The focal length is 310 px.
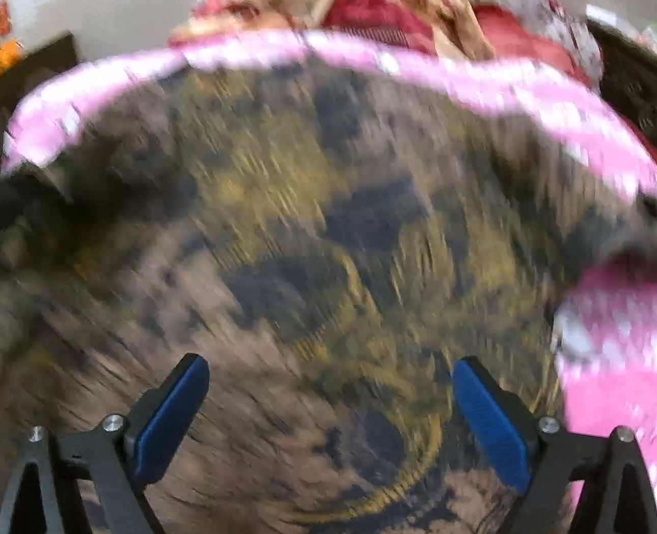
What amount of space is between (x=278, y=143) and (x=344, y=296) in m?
0.123

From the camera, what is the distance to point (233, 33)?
0.348 metres

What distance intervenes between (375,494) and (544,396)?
8.5 cm

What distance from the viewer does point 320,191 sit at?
0.185 meters

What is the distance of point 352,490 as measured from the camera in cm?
10.0

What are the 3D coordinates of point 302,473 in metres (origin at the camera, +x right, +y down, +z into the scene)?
(-0.010, 0.082, 0.104)

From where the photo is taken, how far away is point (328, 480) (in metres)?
0.103

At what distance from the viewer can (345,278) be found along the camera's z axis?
158 mm

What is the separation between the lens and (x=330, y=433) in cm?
11.6

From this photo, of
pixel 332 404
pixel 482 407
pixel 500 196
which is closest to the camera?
pixel 482 407

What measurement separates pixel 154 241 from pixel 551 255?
0.230 m

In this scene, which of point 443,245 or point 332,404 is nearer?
point 332,404

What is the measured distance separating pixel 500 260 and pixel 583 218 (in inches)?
2.19

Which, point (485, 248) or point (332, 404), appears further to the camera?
point (485, 248)

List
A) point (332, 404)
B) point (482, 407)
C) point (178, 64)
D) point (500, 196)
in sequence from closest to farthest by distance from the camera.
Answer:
point (482, 407)
point (332, 404)
point (500, 196)
point (178, 64)

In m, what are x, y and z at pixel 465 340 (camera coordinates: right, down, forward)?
(0.066, 0.035, 0.137)

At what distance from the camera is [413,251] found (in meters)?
0.166

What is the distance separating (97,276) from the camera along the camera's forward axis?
6.10 inches

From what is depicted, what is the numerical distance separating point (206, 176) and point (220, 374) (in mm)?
137

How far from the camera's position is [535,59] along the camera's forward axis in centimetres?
51.4

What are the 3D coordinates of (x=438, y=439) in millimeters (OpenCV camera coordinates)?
(46, 72, 110)

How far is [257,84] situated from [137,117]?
0.407 ft

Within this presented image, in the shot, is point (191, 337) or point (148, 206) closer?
point (191, 337)
